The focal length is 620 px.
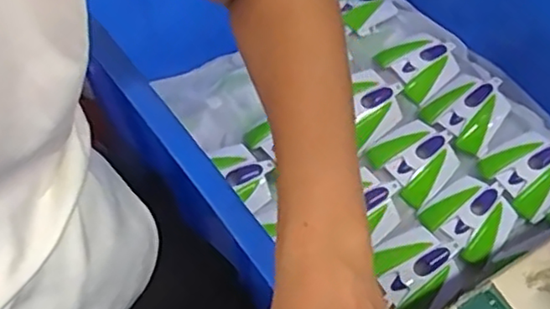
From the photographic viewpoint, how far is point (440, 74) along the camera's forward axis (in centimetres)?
80.0

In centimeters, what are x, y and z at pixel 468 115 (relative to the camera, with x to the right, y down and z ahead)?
(23.8, -4.8, 74.5)

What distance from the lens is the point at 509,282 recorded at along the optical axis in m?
0.36

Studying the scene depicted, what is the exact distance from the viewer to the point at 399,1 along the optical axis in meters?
0.89

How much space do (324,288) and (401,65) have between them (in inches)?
22.17

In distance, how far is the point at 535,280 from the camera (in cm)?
35.5

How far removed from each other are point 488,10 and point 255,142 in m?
0.34

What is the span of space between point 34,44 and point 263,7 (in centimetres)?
12.9

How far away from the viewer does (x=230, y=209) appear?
42.7cm

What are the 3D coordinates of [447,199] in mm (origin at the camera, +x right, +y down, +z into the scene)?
(201, 52, 703)

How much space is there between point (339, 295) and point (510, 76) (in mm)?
585

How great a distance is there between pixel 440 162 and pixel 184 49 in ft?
1.21

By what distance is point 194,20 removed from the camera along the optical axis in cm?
84.2

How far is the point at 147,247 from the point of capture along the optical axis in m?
0.47

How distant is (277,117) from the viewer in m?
0.34

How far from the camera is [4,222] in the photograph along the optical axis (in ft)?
1.21

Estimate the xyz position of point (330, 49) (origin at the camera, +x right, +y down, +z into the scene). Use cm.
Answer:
(3.4, -6.2, 36.6)
